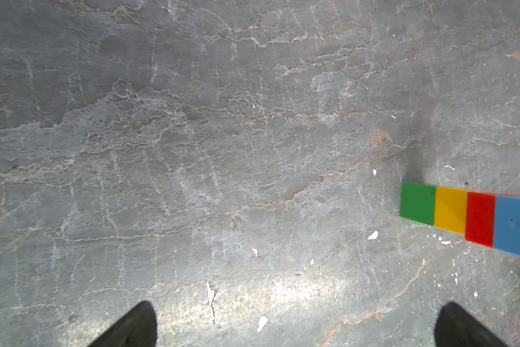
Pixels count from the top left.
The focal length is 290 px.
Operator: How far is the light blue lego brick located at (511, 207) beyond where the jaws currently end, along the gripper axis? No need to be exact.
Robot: roughly 81 millimeters
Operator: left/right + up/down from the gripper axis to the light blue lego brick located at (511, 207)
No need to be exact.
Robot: right 131 millimeters, down 23 millimeters
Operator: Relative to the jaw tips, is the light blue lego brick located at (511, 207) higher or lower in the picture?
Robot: higher
